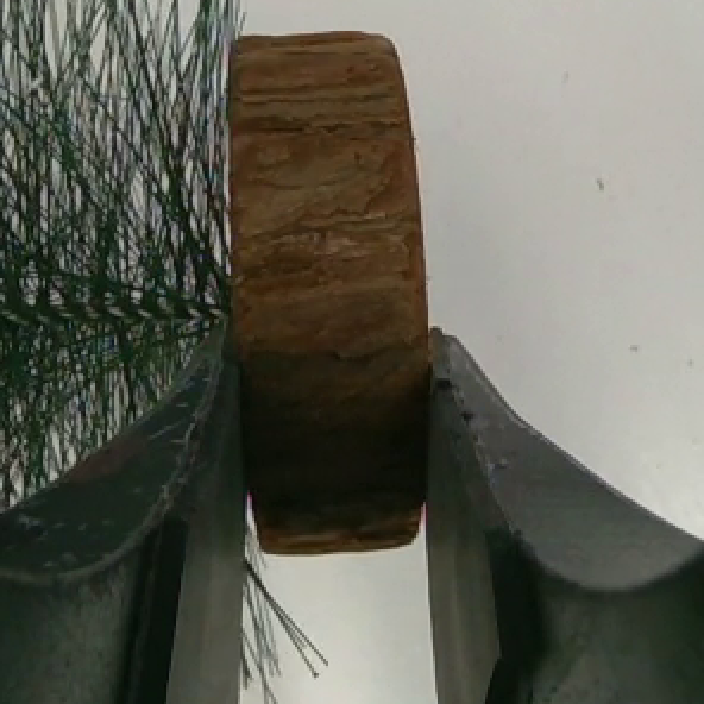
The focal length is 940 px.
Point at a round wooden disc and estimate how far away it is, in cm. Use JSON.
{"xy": [331, 303], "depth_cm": 12.5}
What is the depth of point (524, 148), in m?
0.395
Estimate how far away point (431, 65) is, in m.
0.411
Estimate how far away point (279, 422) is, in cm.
12.7
